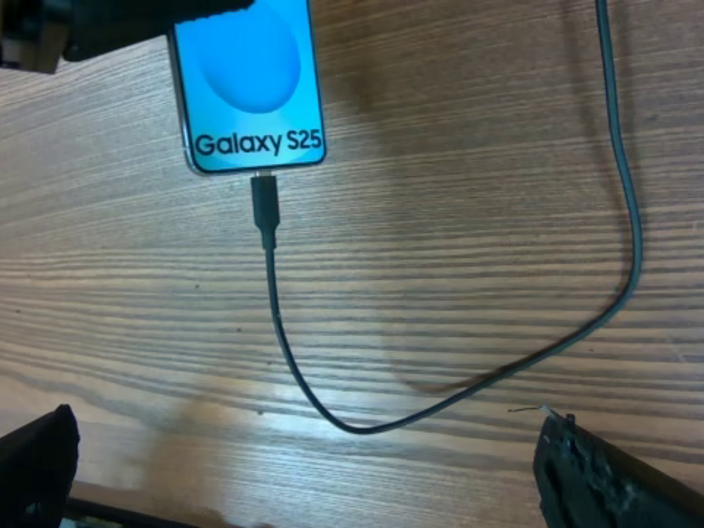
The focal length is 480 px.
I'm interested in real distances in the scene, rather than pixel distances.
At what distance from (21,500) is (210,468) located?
31.4cm

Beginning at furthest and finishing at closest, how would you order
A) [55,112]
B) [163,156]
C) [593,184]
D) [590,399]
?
[55,112] > [163,156] > [590,399] > [593,184]

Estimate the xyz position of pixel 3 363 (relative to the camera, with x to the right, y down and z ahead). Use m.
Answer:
(-0.329, 0.094, 0.418)

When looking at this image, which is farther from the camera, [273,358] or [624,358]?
[273,358]

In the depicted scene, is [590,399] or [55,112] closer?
[590,399]

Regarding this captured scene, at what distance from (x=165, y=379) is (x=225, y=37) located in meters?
0.26

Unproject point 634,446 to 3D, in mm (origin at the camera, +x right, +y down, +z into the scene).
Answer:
(145, 94, 258)

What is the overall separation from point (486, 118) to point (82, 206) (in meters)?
0.29

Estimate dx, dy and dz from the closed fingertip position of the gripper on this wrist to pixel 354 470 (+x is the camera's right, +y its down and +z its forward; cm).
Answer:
(1.0, 10.2, 22.2)

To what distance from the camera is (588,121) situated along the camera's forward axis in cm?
23.4

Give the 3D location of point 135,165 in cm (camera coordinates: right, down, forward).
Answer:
(-15.3, -7.0, 32.4)

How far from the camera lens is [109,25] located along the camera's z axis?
6.64 inches

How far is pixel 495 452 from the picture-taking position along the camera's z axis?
0.927 ft

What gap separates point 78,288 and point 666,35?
1.329 feet

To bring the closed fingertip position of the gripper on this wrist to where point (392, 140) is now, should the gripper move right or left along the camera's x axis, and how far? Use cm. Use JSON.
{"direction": "right", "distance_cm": 3.1}

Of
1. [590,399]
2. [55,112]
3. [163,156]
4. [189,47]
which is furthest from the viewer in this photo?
[55,112]

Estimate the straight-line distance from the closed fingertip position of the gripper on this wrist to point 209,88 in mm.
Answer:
157

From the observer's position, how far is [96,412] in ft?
1.28

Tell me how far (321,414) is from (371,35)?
0.760 feet

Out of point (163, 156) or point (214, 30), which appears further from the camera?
point (163, 156)

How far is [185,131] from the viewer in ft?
0.64

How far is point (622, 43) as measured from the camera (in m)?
0.22

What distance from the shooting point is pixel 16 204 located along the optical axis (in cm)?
37.1

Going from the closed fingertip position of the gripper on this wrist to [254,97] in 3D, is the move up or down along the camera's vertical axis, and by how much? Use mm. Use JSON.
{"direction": "up", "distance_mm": 107}

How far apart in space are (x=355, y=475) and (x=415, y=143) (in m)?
0.22

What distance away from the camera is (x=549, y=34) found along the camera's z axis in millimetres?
232

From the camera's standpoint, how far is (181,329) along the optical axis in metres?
0.34
